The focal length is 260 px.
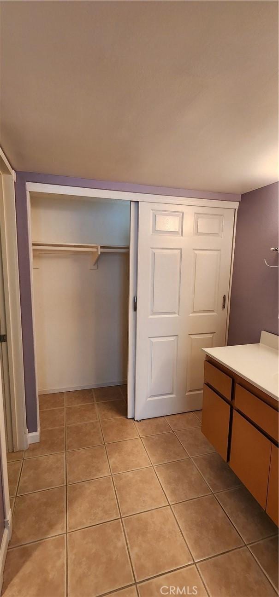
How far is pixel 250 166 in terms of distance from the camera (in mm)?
1614

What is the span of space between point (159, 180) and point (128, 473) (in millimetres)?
2139

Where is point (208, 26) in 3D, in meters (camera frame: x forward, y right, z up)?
(0.67, 0.18, 0.71)

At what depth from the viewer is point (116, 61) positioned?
79cm

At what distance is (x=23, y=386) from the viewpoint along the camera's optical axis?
1921mm

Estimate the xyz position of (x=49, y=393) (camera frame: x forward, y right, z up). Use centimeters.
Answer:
(283, -100, -105)

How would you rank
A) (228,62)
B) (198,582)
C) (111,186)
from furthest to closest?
(111,186)
(198,582)
(228,62)

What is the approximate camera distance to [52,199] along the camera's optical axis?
2.49 meters

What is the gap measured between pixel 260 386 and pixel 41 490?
4.96 ft

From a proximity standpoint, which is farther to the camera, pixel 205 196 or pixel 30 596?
pixel 205 196

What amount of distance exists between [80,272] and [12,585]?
2.20m

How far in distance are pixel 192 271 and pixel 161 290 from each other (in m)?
0.34

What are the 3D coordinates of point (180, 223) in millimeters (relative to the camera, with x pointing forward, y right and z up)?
(2219, 351, 647)

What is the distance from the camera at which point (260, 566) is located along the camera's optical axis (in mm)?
1261

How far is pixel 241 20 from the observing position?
65 cm

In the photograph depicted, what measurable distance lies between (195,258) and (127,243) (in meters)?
0.85

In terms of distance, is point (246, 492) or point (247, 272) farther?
point (247, 272)

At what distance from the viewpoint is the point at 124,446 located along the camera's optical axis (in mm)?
2045

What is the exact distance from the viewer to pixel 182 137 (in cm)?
125

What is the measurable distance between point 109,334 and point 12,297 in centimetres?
129

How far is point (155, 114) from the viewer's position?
1.07m

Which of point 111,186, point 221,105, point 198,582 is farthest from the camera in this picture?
point 111,186

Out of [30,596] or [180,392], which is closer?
[30,596]
